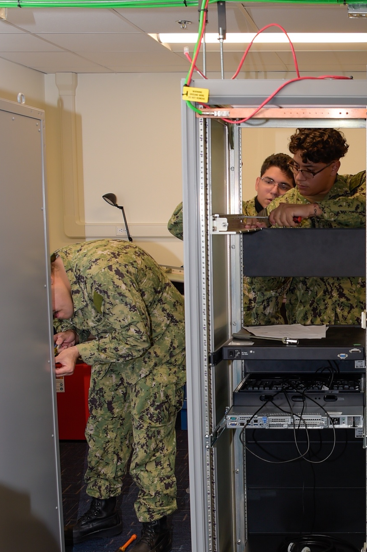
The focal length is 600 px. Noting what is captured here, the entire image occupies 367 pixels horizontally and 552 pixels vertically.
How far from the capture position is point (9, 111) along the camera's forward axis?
1.86 m

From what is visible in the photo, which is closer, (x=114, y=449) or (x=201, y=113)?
(x=201, y=113)

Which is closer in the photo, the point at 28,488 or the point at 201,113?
the point at 201,113

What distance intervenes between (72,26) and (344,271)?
2.55 meters

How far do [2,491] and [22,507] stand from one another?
5.7 inches

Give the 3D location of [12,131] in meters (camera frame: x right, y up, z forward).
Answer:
(-0.53, 0.45, 1.88)

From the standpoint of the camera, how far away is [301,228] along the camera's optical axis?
1.86 metres

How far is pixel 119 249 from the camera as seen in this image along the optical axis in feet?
7.60

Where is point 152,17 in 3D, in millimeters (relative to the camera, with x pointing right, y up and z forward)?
(-177, 1456, 3425)

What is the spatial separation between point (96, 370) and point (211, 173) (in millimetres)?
1153

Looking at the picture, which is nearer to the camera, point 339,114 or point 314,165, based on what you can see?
point 339,114

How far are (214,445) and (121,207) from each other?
11.0ft

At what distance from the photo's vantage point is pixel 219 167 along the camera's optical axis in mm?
1866

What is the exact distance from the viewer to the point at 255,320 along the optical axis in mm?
2352

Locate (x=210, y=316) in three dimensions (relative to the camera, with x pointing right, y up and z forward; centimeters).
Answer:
(8, -12, 174)

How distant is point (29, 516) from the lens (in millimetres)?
1989

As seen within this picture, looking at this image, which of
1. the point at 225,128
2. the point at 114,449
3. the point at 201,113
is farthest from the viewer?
the point at 114,449

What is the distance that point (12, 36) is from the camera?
3.80 metres

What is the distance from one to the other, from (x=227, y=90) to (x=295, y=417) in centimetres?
94

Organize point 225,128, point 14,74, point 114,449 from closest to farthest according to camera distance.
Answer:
point 225,128, point 114,449, point 14,74

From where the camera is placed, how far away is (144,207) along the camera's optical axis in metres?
4.95

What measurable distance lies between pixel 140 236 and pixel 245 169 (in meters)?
1.02

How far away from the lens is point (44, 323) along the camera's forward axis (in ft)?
6.84
